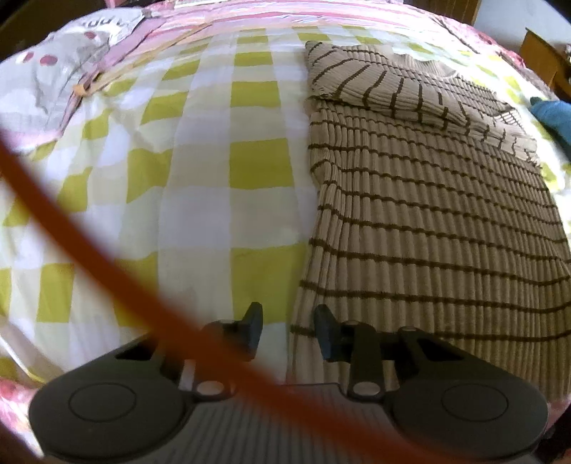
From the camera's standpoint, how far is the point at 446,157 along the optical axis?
0.232 metres

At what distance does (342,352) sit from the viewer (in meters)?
0.093

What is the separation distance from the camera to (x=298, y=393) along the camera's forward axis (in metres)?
0.058

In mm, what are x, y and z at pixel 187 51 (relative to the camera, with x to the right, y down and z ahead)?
(-183, -358, 364)

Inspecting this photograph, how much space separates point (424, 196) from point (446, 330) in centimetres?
11.5

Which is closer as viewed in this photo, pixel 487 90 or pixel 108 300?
pixel 108 300

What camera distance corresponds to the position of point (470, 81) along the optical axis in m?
0.327

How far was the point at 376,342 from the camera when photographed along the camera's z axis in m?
0.084

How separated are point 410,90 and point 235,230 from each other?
0.262 meters

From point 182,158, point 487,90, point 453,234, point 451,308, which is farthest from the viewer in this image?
point 487,90

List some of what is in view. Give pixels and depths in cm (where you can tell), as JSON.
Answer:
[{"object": "beige ribbed sweater", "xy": [428, 214], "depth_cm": 20.1}, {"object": "blurred orange cord", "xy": [107, 257]}, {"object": "blue cloth", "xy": [553, 114]}, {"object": "yellow-and-white checked bedsheet", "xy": [200, 178], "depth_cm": 22.0}]

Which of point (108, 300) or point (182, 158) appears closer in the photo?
point (108, 300)

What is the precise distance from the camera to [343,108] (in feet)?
0.840

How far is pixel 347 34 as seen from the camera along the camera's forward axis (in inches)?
15.80

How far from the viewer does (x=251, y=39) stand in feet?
1.237

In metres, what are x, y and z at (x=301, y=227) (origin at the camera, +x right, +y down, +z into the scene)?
(0.011, -0.015, 0.205)

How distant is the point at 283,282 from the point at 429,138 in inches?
8.75

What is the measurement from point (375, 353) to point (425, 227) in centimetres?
15.5
